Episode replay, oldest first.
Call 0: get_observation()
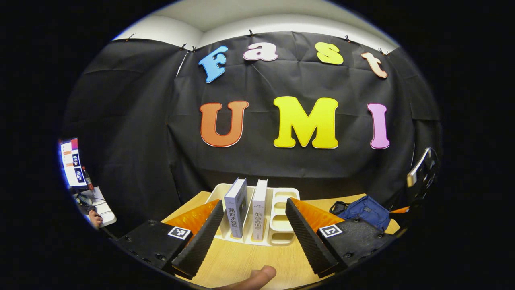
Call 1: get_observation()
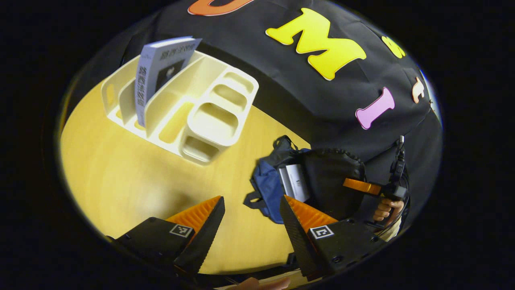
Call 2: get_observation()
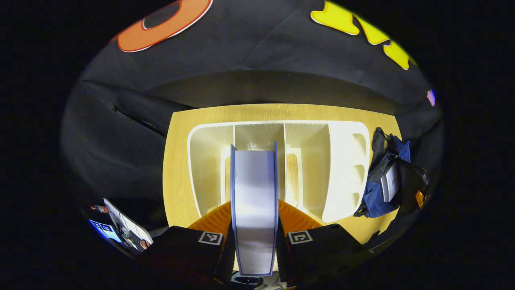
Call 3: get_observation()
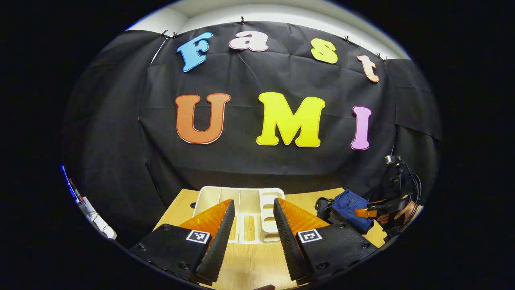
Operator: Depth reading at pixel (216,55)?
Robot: Approximately 507 millimeters.
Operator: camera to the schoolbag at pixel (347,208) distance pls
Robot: Approximately 407 millimeters.
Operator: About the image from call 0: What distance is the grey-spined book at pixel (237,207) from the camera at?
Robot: Approximately 331 millimeters.
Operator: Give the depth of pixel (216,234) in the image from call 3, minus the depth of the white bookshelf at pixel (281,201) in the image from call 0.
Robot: -334 millimeters.
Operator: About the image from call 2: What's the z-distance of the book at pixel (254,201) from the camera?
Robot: Approximately 102 millimeters.
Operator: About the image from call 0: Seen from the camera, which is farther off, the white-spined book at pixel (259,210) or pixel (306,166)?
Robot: Pixel (306,166).
